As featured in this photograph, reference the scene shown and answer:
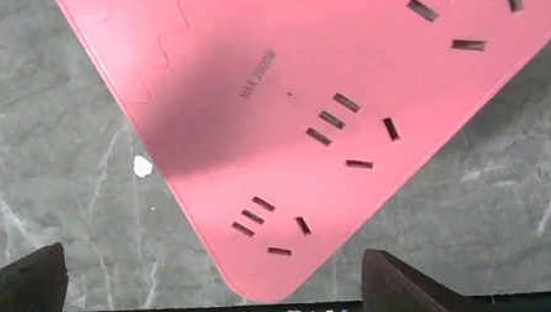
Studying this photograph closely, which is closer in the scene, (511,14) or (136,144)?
(511,14)

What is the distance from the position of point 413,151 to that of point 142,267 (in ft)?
0.48

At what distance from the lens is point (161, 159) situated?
163 mm

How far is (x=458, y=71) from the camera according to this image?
13.7cm

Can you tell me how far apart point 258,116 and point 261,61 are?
0.053ft

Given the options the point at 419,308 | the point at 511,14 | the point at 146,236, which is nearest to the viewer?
the point at 419,308

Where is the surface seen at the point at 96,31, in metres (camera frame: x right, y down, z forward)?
(-0.048, -0.033, 0.143)

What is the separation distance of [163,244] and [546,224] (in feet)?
0.48

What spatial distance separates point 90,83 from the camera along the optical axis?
20.8 cm

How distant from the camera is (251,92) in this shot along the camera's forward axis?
147 mm

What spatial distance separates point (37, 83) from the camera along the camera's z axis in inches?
8.47

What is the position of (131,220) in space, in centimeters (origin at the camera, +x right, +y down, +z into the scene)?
(-6.4, 2.8, 23.2)

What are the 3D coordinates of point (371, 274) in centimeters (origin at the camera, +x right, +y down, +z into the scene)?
(2.4, 3.0, 13.8)

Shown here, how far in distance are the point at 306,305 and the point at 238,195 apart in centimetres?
8.1

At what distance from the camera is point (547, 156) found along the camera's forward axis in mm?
171

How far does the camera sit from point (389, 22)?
132mm

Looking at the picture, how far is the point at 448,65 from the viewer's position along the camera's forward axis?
0.14 m

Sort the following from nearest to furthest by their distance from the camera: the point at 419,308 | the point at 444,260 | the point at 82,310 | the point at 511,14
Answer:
the point at 419,308 → the point at 511,14 → the point at 444,260 → the point at 82,310

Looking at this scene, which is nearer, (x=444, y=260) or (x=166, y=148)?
(x=166, y=148)

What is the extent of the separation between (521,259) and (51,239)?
20.3 centimetres

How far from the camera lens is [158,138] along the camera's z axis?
0.16 meters

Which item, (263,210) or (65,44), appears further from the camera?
(65,44)

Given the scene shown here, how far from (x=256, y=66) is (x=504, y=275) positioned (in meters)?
0.12
